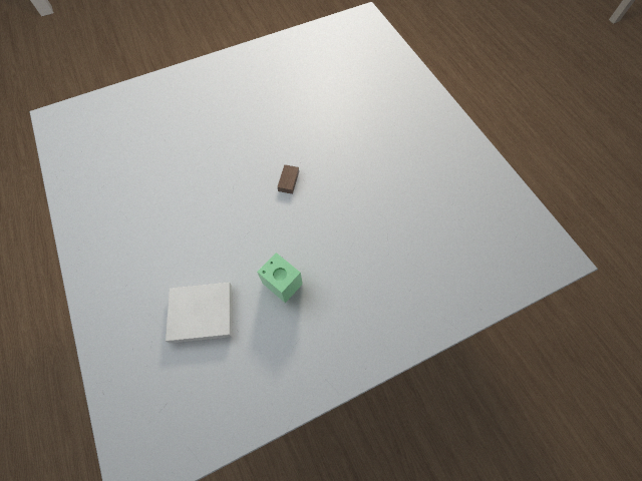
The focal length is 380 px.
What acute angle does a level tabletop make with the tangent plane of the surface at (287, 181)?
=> 1 deg
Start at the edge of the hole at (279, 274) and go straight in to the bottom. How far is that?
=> 0.010 metres
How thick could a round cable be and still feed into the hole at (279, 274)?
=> 0.029 metres
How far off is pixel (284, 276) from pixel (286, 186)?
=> 0.256 metres
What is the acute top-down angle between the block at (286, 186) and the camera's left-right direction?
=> 78 deg
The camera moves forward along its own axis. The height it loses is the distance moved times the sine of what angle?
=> 65 deg
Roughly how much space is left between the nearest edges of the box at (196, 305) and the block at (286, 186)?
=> 0.266 metres
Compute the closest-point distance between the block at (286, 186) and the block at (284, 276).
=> 0.194 metres
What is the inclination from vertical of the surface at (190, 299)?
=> 90 deg
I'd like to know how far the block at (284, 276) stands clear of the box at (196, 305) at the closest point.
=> 0.068 metres
